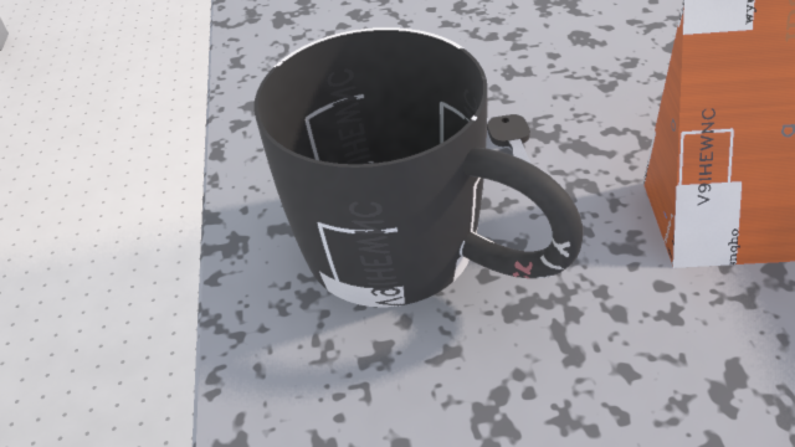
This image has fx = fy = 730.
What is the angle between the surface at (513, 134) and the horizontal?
3°

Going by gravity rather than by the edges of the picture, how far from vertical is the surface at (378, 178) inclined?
0°

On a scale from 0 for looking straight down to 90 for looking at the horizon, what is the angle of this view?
44°

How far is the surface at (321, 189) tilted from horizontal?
89°

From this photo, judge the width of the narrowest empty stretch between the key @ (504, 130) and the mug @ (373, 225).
3.2 cm

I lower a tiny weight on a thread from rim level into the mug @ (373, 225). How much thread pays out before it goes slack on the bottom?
7.1 cm

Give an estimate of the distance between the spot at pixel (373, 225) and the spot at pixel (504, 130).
12.6 cm

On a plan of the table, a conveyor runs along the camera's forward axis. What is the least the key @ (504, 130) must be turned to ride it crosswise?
81°

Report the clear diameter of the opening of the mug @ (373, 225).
7.8 cm

